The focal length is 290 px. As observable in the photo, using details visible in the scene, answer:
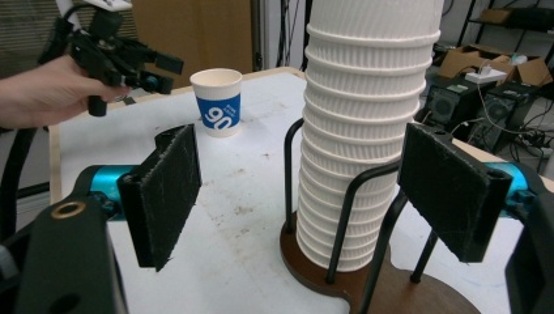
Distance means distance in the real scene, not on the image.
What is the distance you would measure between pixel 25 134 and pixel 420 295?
480 millimetres

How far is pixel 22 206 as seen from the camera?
1368mm

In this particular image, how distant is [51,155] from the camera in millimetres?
423

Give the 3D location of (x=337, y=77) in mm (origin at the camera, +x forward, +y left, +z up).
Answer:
(164, -35, 45)

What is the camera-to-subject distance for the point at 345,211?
0.194m

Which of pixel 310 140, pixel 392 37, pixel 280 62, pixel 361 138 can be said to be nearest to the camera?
pixel 392 37

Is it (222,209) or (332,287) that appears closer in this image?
(332,287)

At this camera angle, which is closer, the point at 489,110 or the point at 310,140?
the point at 310,140

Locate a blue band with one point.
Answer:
[217,105]

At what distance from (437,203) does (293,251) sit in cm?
20.2

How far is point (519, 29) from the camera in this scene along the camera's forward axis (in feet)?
8.150

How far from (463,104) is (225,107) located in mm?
1453

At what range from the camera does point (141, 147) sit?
17.32 inches

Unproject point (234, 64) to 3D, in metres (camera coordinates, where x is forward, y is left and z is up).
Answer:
(2.003, 0.298, 0.647)

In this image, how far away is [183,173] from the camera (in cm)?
9.5

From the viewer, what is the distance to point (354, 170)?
19.1 centimetres

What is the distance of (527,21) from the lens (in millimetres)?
2295

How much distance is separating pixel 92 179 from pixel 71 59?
1.220 feet
